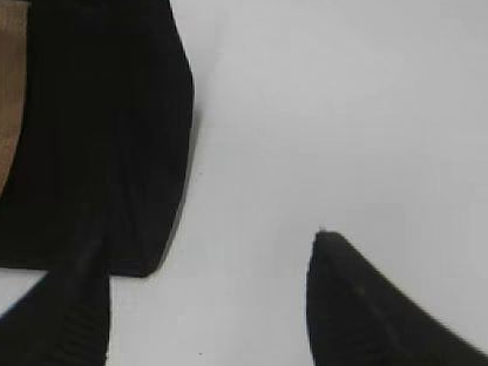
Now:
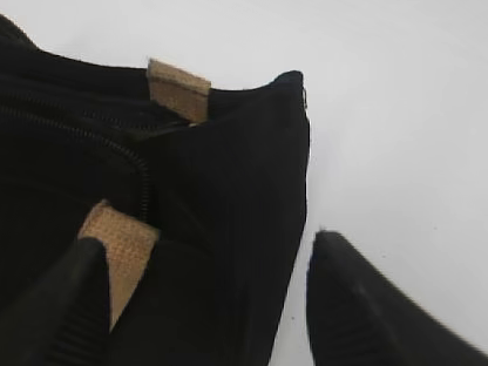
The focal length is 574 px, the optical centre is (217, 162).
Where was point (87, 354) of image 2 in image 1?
on the gripper
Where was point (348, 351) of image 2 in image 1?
on the gripper
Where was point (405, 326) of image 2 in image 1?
on the gripper
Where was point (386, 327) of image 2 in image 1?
on the gripper
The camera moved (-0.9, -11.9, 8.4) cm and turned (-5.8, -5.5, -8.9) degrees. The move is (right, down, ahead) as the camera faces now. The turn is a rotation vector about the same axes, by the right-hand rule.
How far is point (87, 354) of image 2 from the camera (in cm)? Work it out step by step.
Same point in image 1: it moves with the camera, so can't triangulate
Depth ≈ 10.1 cm
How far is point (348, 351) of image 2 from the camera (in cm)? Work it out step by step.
Same point in image 1: it moves with the camera, so can't triangulate
Depth ≈ 9.5 cm
